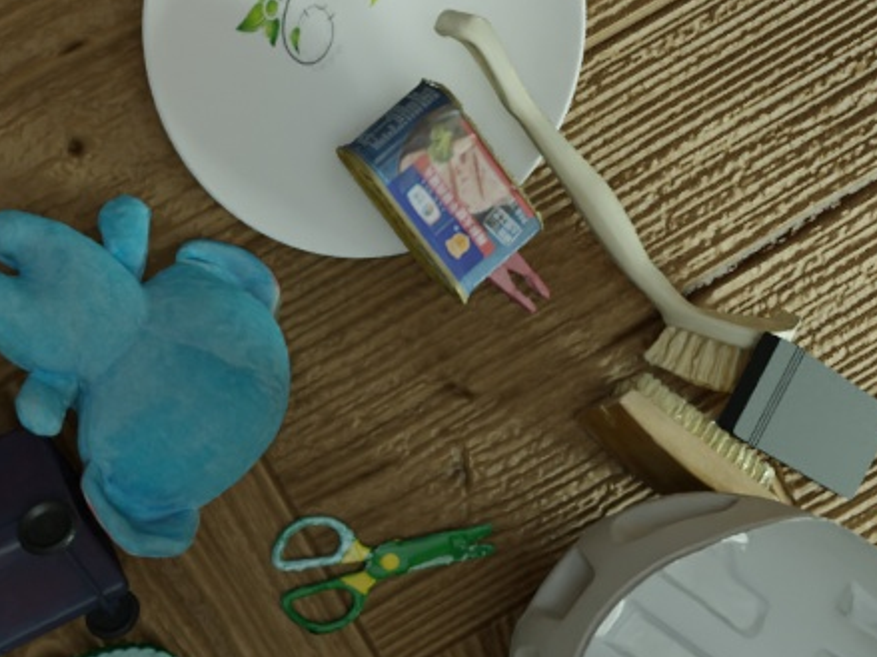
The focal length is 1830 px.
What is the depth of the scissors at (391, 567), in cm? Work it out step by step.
Edge pixels: (270, 548), (495, 548)
Actual span parallel to the image plane ≈ 12.4 cm
Apparent span = 495 - 270 = 225 px
Depth = focal length · actual span / apparent span = 1830 · 12.4 / 225 = 100.9 cm
